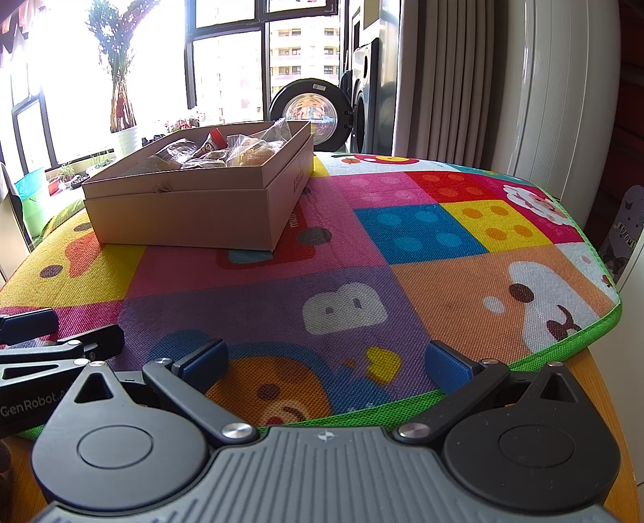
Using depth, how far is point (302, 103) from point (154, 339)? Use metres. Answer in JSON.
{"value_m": 1.780}

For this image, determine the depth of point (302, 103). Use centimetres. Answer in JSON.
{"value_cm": 160.4}

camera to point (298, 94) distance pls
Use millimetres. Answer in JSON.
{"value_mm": 1557}

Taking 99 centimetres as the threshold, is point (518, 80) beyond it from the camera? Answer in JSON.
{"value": false}

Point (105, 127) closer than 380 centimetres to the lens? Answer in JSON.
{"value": true}

